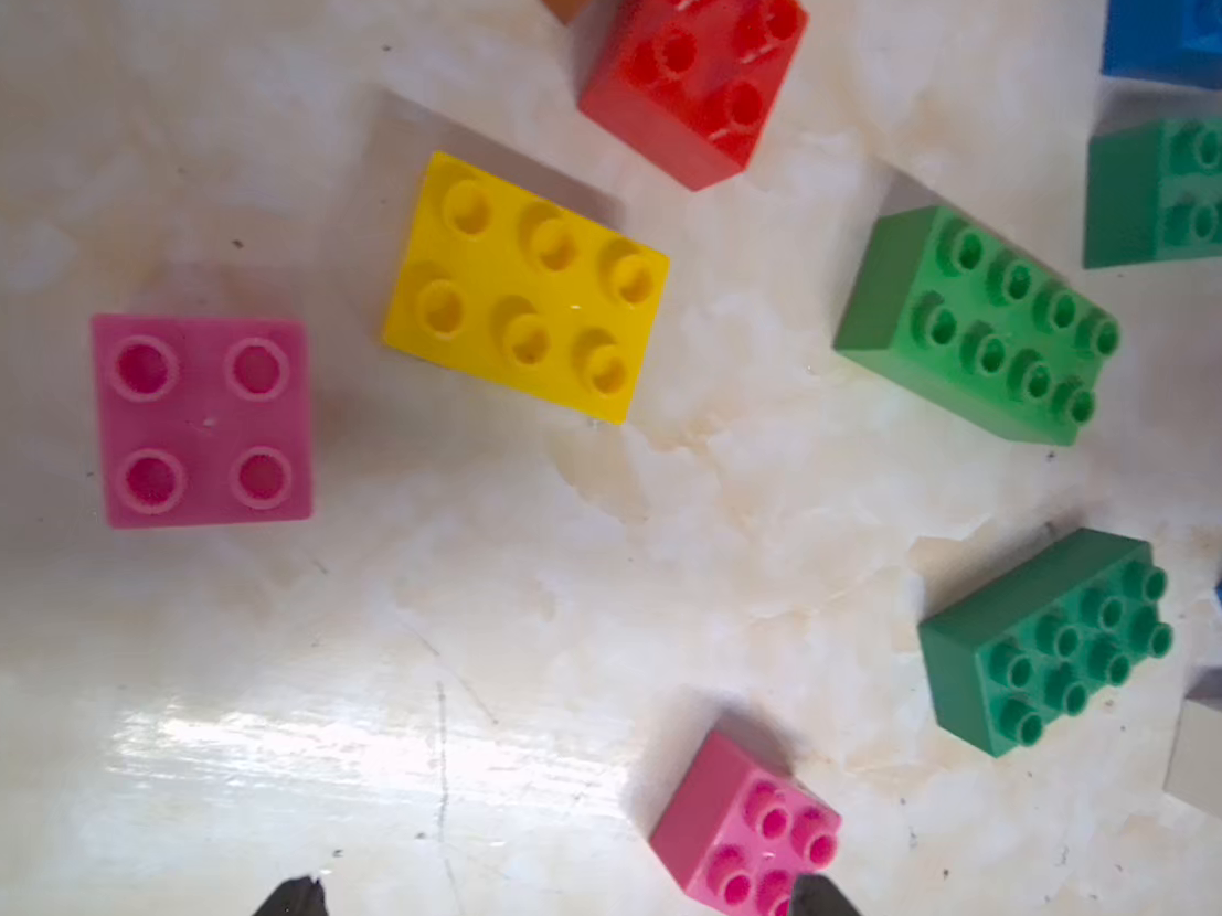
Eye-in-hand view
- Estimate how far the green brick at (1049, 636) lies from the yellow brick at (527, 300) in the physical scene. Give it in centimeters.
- 15.3 cm.
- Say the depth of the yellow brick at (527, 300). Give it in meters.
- 0.128 m.
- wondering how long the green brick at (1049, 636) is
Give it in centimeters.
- 6.8 cm.
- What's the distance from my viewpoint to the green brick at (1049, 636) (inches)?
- 7.2 in.
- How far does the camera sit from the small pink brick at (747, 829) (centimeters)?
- 16.6 cm.
